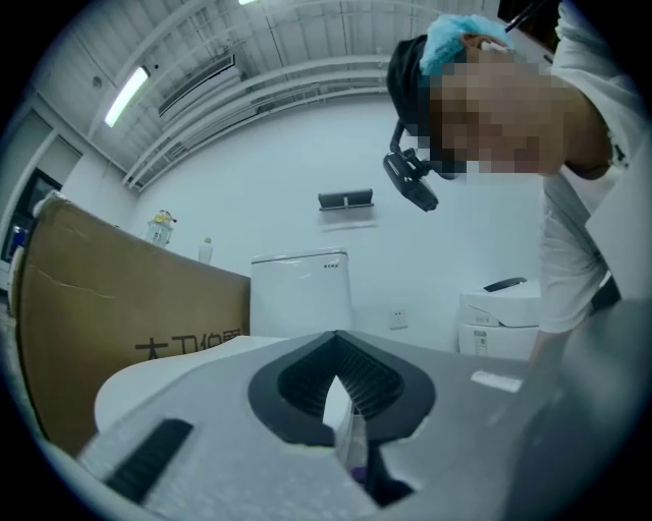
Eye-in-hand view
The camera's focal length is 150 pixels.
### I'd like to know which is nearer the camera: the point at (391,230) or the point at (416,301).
point at (416,301)

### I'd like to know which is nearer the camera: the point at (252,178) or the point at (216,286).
point at (216,286)

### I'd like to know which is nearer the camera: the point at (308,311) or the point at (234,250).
point at (308,311)

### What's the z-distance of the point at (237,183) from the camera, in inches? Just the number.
42.8

